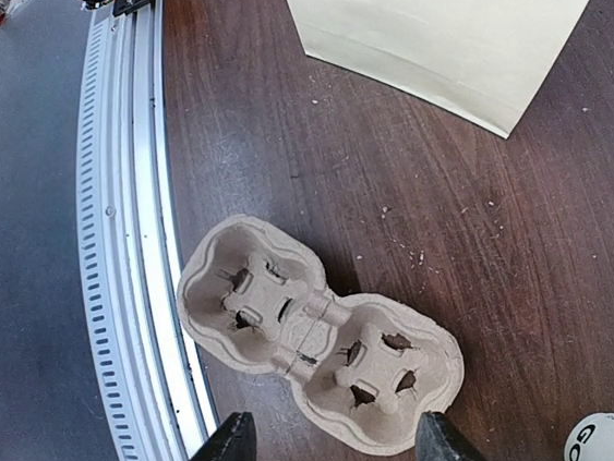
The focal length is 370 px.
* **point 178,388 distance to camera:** 302 mm
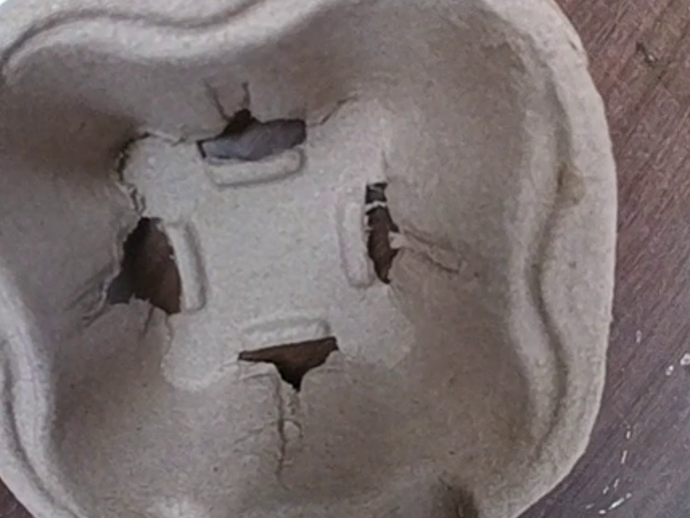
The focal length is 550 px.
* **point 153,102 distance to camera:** 84 mm
